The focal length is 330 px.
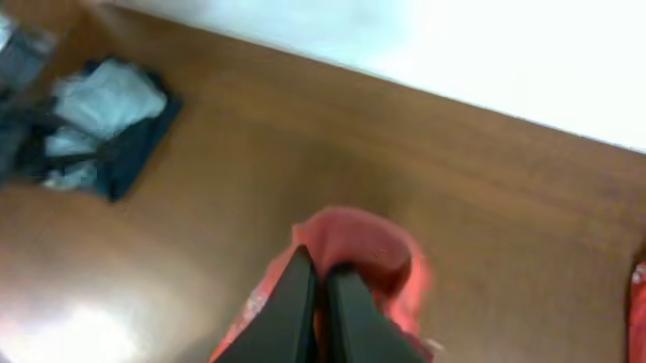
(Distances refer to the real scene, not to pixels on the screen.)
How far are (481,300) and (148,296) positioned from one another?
511 mm

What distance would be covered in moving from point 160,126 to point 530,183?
2.088ft

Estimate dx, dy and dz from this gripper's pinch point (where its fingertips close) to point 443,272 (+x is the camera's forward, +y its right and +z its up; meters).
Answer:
(0.356, 0.171, -0.092)

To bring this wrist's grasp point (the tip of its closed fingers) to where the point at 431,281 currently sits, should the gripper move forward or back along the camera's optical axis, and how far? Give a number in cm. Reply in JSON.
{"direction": "forward", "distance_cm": 35.6}

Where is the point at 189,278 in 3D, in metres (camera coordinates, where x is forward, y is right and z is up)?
(0.534, -0.214, -0.161)

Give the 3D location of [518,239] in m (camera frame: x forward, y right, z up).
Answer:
(0.442, 0.269, -0.080)

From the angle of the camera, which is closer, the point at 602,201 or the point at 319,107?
the point at 602,201

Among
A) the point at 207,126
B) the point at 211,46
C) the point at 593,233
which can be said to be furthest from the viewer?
the point at 211,46

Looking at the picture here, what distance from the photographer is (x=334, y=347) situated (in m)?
0.054

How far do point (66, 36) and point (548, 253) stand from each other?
3.668 ft

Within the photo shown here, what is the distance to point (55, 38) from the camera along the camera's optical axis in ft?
2.617

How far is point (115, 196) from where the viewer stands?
1.971 feet

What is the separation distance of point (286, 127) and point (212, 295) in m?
0.305

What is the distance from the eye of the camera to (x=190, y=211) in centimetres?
57.4

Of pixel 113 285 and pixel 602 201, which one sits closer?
pixel 602 201

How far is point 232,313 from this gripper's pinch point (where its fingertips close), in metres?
0.459

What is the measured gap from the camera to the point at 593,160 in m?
0.451

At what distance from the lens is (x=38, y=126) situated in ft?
0.914

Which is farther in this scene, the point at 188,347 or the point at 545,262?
the point at 188,347

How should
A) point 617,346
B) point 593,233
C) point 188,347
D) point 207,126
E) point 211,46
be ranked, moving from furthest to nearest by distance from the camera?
1. point 211,46
2. point 207,126
3. point 188,347
4. point 593,233
5. point 617,346

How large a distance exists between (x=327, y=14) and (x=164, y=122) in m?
0.372

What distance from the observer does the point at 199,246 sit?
1.800ft

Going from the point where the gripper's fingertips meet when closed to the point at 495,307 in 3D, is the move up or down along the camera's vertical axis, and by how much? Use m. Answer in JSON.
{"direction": "down", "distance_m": 0.130}

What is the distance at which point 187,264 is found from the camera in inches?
21.37

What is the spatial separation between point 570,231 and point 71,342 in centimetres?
78.9

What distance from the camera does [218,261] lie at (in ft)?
1.745

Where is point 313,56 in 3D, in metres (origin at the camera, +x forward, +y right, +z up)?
(0.612, -0.012, 0.231)
